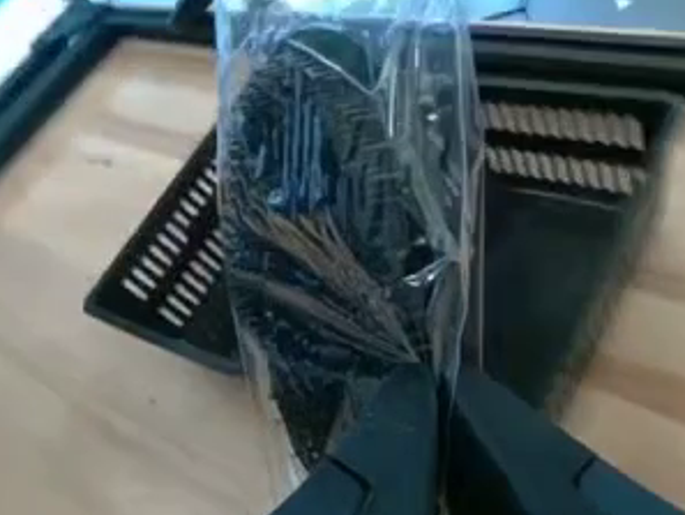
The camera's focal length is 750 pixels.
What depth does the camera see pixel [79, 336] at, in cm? Around 42.2 cm.
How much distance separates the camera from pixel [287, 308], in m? I'd say 0.122 m.
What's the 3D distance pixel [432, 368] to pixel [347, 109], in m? Estimated: 0.042 m.
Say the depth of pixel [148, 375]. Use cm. That's 37.7 cm.
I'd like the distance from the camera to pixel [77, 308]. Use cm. Estimated at 43.8 cm.
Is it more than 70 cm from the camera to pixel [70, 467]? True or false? false
